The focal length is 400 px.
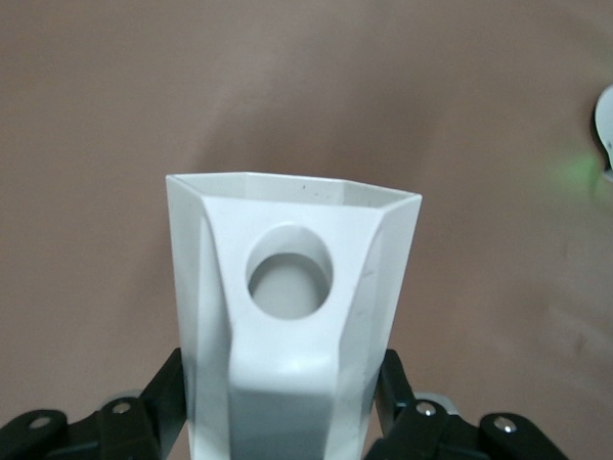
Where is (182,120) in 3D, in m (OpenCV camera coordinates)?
(-0.165, -0.146, 0.527)

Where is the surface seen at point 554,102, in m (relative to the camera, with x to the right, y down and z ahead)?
(0.407, -0.210, 0.644)

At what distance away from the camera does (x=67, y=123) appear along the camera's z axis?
500mm

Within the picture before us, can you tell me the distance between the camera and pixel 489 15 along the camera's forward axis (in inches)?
25.18

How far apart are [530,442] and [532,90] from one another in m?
0.69

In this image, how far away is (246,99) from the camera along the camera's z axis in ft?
1.79

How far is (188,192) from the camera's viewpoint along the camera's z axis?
0.389ft

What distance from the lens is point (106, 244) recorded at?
49.2 centimetres

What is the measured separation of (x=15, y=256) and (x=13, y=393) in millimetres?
158

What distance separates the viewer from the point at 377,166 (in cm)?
57.2

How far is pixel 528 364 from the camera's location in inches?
22.81

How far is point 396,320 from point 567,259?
0.30 m

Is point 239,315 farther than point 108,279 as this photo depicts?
No

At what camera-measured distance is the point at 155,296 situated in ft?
1.63

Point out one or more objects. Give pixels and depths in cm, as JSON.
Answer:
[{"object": "cup", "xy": [291, 318], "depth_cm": 11.6}]

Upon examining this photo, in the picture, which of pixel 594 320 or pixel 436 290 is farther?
pixel 594 320

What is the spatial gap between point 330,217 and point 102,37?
55.2cm

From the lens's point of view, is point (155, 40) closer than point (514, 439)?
No
